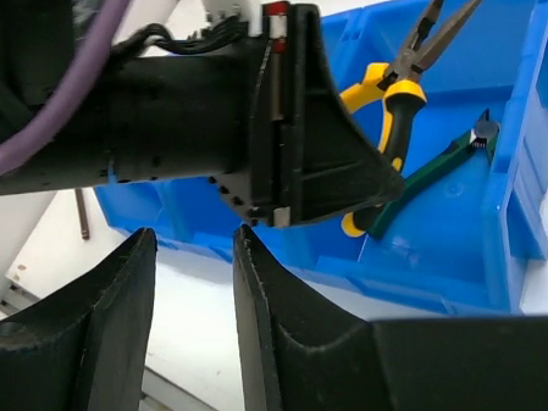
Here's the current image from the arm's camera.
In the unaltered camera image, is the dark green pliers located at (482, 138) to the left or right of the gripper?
right
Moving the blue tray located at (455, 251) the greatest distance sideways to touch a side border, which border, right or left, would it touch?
left
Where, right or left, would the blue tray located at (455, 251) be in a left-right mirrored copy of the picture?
left
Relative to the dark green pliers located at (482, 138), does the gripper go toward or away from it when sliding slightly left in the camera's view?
away from
